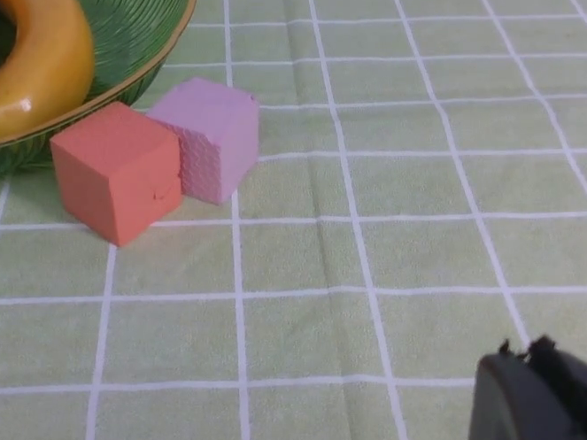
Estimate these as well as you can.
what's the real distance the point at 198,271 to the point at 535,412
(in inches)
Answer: My estimate is 8.6in.
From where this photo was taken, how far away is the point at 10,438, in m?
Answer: It's roughly 0.242m from the lens.
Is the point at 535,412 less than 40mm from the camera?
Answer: no
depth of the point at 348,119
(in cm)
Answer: Approximately 37.2cm.
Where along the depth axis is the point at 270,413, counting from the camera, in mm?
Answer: 254mm or so.
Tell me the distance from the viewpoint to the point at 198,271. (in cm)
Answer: That's 29.7cm.
